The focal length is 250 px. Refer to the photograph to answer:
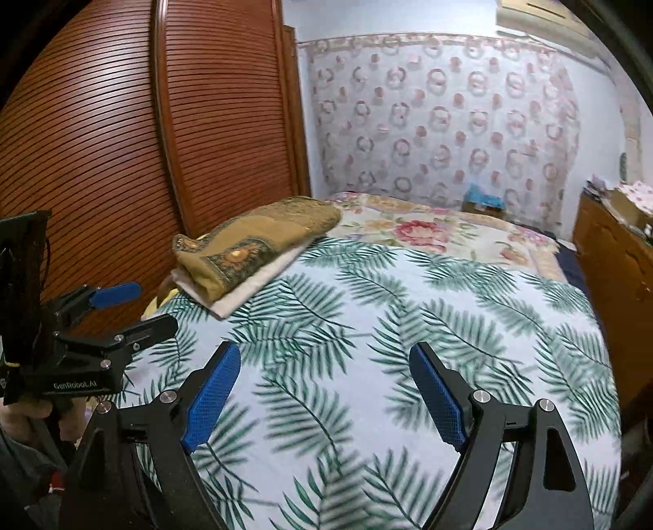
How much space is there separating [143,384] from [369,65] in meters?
2.219

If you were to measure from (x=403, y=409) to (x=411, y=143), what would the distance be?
1.953m

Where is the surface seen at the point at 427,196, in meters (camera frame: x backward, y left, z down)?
(-1.822, -0.797, -0.642)

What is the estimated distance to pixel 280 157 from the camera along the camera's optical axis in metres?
1.157

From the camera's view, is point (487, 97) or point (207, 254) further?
point (487, 97)

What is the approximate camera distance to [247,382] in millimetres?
221

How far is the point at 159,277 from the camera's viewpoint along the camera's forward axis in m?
0.772

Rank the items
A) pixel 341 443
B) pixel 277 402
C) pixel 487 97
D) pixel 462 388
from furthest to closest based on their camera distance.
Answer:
pixel 487 97
pixel 277 402
pixel 341 443
pixel 462 388

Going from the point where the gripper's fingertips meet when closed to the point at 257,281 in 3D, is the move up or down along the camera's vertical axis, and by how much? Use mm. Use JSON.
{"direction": "up", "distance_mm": 31}

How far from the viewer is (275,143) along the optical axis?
109.7cm

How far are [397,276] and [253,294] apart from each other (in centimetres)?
19.6

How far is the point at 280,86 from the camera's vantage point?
0.985m

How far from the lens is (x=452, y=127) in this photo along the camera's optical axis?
143.7 centimetres

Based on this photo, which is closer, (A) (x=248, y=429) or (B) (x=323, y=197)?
(A) (x=248, y=429)

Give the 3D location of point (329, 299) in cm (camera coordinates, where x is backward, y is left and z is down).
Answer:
(-31.1, -0.3, 2.7)

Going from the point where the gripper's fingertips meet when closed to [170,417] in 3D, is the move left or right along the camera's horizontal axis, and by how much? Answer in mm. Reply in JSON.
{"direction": "left", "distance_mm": 53}

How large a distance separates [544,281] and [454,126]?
5.487 ft

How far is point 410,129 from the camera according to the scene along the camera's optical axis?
160.6 centimetres

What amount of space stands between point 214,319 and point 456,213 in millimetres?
1266

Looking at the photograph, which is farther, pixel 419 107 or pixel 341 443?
pixel 419 107

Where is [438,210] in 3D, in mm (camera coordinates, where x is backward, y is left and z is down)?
(-1197, -577, -345)

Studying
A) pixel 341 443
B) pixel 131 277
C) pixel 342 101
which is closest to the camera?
pixel 341 443

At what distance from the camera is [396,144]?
1723mm

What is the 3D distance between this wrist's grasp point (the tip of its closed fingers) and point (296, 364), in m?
0.119

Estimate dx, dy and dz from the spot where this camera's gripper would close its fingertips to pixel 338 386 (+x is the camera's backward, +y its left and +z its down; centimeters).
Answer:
(-8.1, -0.9, 6.0)

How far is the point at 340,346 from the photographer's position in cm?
24.9

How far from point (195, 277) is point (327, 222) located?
0.238 m
